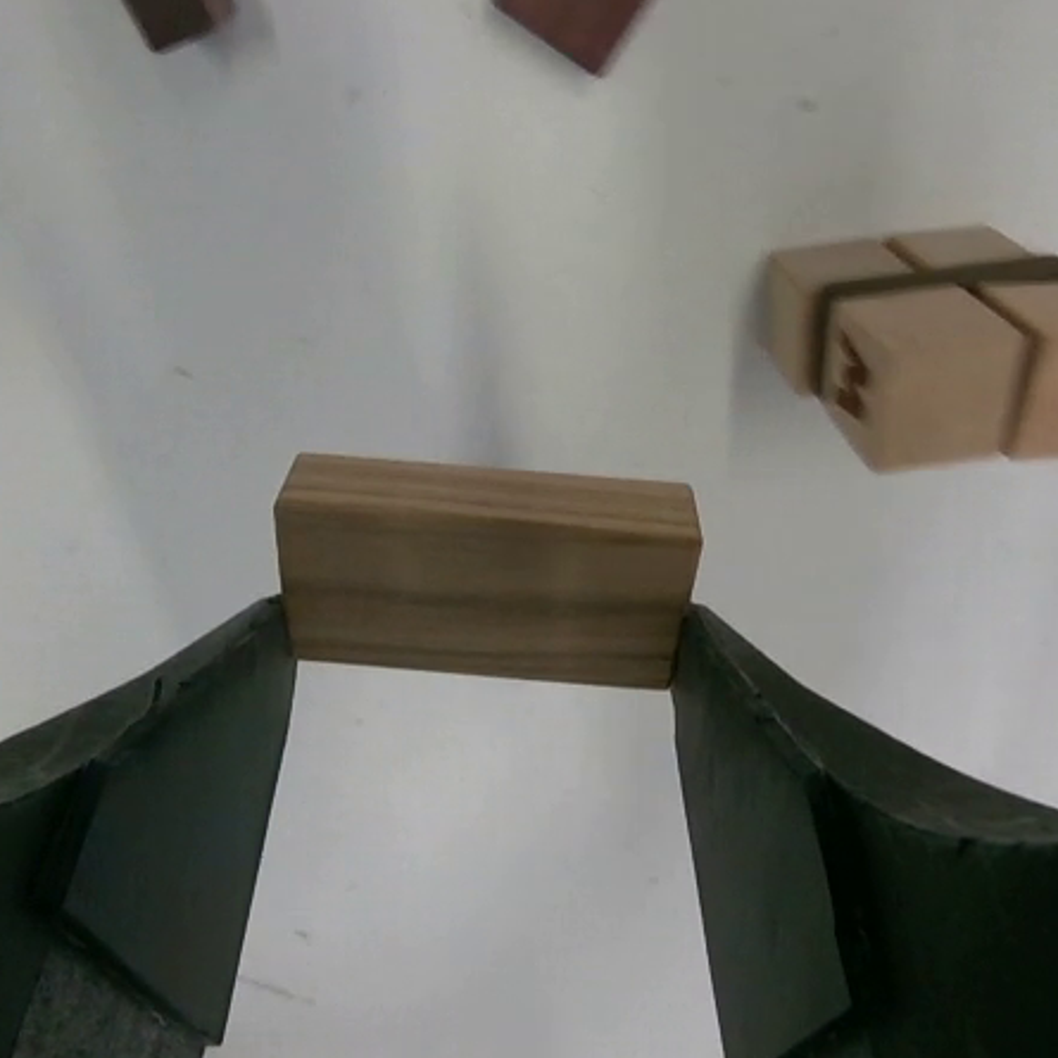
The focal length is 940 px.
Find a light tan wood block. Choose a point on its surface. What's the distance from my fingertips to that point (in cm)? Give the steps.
Where the fingertips would meet: at (482, 620), depth ≈ 14.9 cm
Light tan wood block: at (490, 562), depth ≈ 13.1 cm
Ahead = object depth - fingertip depth = 13.1 - 14.9 = -1.8 cm
Right of the fingertips ≈ 0.2 cm
Down from the fingertips ≈ -1.0 cm
Total distance = sqrt(ahead^2 + right^2 + down^2) = sqrt((-1.8)^2 + 0.2^2 + (-1.0)^2) = 2.1 cm
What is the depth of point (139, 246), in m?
0.236
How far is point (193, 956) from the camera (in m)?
0.102
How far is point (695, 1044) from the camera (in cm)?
50.2
